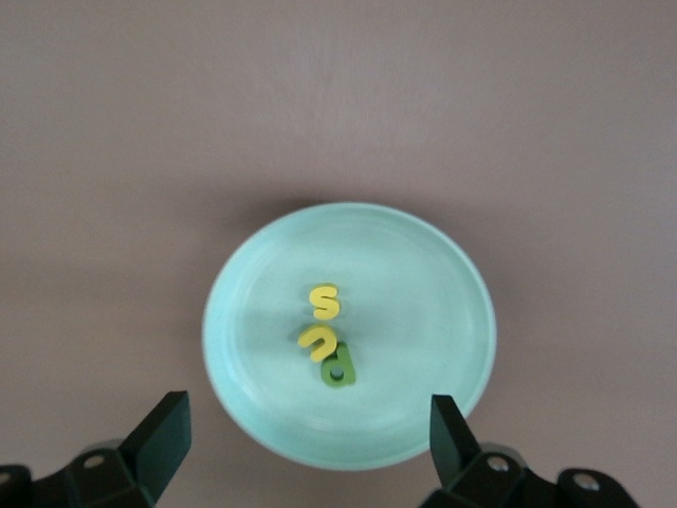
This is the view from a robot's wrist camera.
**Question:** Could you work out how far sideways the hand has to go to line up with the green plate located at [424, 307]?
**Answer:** That's 7.1cm to the right.

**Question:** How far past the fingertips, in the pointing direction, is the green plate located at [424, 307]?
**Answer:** Something like 12.9cm.

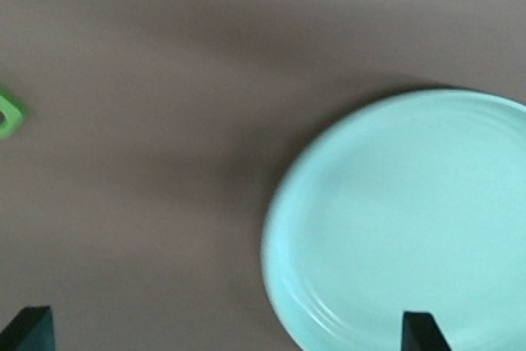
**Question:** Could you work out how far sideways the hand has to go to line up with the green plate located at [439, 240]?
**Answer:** That's 11.5cm to the right.

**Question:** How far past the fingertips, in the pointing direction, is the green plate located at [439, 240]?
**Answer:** Something like 19.1cm.

